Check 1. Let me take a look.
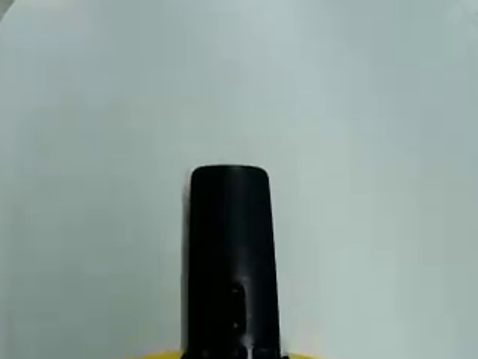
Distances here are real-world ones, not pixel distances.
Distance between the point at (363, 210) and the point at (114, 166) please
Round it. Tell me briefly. Around 14 centimetres.
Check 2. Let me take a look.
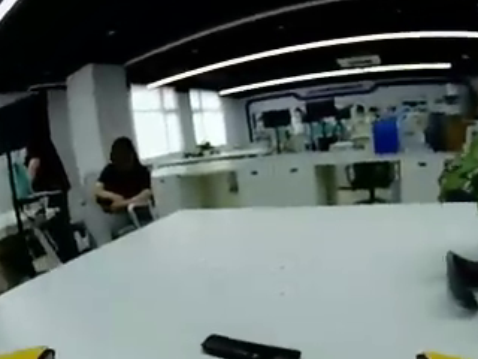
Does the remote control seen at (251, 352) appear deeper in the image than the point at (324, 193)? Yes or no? no
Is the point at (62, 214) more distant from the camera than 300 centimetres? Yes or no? no
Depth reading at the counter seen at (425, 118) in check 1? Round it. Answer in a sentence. The depth is 18 centimetres.
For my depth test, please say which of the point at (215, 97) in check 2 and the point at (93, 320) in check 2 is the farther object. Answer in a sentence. The point at (215, 97) in check 2, it's more distant.
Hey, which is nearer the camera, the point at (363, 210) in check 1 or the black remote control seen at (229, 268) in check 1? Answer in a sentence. The black remote control seen at (229, 268) in check 1 is closer to the camera.
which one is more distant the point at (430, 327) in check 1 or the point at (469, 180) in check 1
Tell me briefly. The point at (469, 180) in check 1, by depth.
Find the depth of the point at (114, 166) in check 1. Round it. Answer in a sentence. I'd say 17 centimetres.
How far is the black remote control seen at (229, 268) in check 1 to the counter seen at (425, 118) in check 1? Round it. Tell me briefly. 16 centimetres
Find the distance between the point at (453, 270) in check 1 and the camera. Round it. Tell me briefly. Roughly 14 centimetres.
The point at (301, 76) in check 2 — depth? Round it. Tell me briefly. 479 centimetres, roughly.
